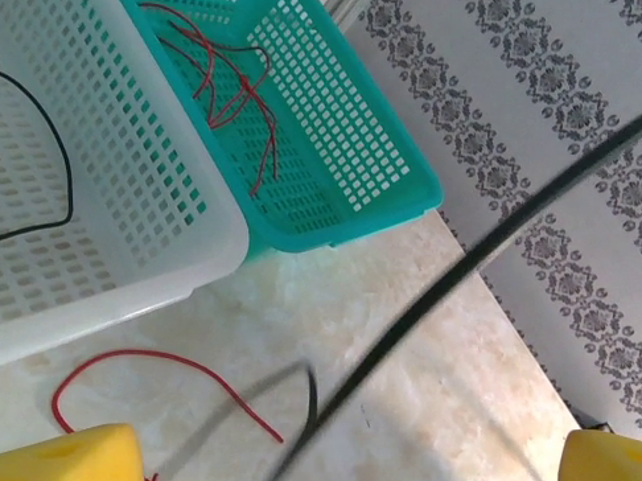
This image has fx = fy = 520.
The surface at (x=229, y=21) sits 0.621 m from the camera.
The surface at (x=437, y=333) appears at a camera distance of 0.577 m.
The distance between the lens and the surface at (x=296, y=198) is 0.548 m.
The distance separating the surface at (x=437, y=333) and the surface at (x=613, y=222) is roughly 0.281 m.
